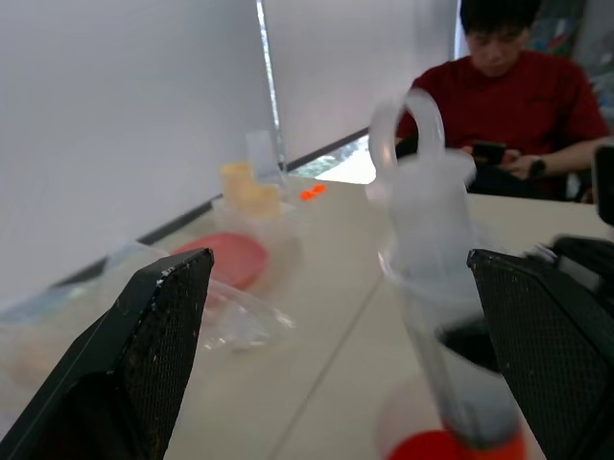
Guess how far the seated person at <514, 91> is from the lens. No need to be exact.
1.06 metres.
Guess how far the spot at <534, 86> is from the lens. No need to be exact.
1.05 metres.
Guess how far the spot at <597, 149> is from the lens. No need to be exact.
0.17 metres.
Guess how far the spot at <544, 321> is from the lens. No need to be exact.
0.07 metres.
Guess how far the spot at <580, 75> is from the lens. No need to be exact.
1.04 metres.
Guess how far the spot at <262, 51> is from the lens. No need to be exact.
0.94 metres.
